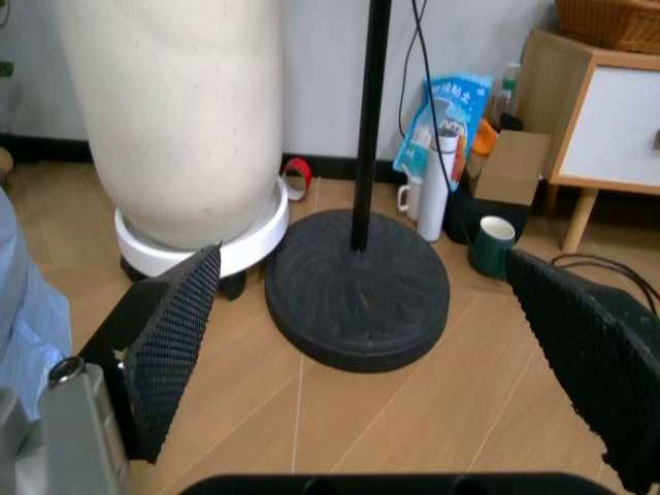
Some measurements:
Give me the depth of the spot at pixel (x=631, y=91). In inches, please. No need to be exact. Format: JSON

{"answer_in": 28}

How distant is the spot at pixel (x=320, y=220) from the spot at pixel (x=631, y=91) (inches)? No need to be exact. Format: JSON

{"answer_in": 28}

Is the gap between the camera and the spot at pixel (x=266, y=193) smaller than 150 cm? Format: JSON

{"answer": true}

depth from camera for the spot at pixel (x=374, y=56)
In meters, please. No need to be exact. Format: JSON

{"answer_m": 0.58}

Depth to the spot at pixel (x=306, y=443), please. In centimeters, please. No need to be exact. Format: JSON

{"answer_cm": 53}

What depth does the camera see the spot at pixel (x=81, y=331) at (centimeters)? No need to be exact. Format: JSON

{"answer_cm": 65}

